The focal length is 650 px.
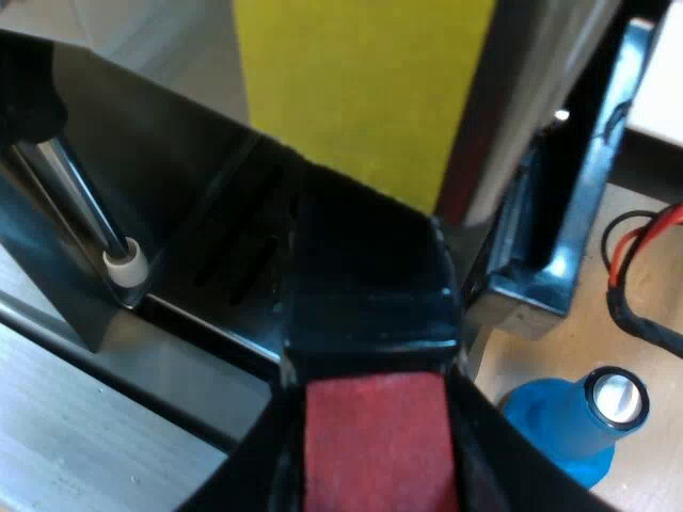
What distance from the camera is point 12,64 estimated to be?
0.13 metres

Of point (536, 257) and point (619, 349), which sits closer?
point (536, 257)

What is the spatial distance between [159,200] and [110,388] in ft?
0.24

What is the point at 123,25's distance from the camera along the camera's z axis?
68 mm

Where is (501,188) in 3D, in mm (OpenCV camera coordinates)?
(15, -8, 64)

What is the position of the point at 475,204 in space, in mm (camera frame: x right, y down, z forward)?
(13, -7, 65)

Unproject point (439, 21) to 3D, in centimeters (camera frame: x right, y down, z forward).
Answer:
(0.7, -1.9, 4.8)

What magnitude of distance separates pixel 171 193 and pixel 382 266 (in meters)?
0.17

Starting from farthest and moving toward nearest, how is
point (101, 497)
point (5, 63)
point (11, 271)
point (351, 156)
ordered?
1. point (11, 271)
2. point (101, 497)
3. point (5, 63)
4. point (351, 156)

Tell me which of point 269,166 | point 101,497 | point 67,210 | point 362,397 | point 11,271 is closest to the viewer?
point 362,397

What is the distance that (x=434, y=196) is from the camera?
2.56 inches

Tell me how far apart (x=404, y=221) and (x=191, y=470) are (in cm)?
16.7

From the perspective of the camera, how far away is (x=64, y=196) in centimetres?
18.3

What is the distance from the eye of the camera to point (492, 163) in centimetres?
5.9

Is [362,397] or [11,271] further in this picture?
[11,271]

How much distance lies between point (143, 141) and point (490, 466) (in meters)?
0.17

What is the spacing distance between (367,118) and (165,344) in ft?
0.67

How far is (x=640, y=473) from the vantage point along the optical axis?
293 millimetres

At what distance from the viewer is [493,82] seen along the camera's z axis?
5.1 cm

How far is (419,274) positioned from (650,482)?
253 mm

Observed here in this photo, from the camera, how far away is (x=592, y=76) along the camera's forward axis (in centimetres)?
15.1

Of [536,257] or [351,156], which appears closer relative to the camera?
[351,156]

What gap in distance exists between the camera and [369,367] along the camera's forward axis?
0.287 feet
